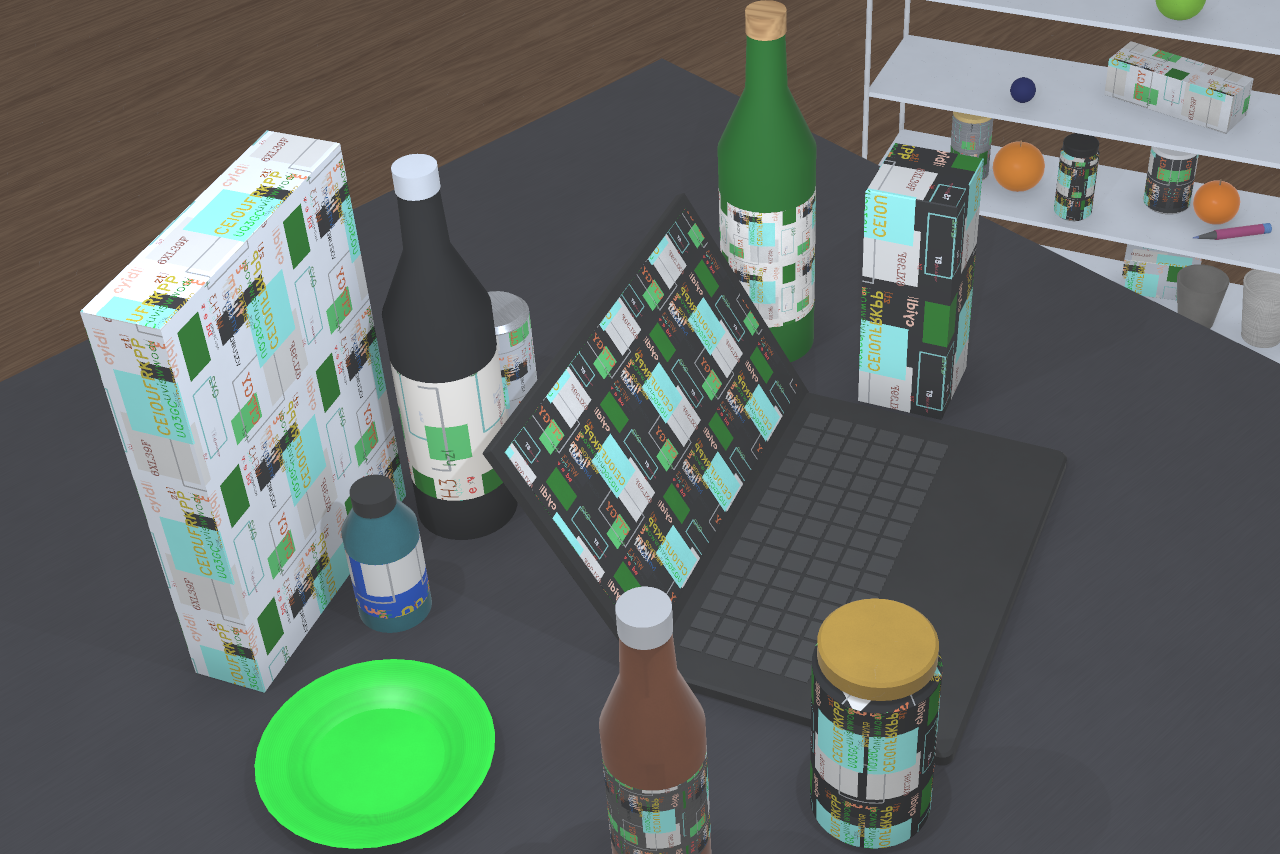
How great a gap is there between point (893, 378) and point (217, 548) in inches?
21.51

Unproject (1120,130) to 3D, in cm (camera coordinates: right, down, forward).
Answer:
(73.9, -45.6, 272.2)

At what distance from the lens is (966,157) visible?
51.63 inches

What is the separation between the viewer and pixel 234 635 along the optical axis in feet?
3.870

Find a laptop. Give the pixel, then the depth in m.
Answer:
(761,488), 1.324 m

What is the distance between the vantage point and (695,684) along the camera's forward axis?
118.3 centimetres

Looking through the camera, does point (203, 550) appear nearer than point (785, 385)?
Yes

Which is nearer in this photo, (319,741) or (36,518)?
(319,741)

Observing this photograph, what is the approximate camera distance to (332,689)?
1.194 meters

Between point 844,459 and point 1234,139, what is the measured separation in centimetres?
160.4

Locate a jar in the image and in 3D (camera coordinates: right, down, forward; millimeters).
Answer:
[874,722], at (133, 168, 1005)

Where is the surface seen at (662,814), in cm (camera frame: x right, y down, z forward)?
(1.3, 21.9, 100.1)

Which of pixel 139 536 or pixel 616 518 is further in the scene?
pixel 139 536

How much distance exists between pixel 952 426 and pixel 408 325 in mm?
438

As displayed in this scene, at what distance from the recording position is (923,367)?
4.478 feet

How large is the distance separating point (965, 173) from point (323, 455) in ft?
1.659

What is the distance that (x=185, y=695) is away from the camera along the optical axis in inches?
47.77

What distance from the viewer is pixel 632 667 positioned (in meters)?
0.947

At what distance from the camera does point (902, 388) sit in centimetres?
138.7
